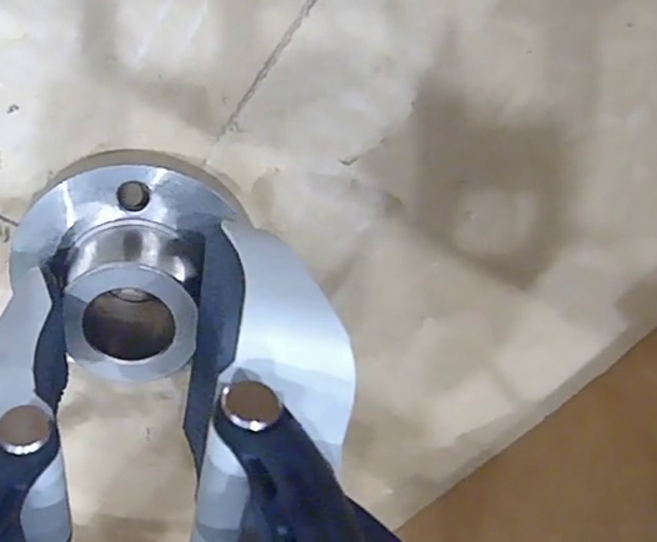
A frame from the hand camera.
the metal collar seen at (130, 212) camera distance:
11.7 centimeters
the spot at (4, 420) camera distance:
7.8 centimeters
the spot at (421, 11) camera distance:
11.4 centimeters
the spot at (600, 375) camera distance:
16.9 centimeters
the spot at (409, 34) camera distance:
11.6 centimeters
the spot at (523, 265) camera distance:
14.9 centimeters
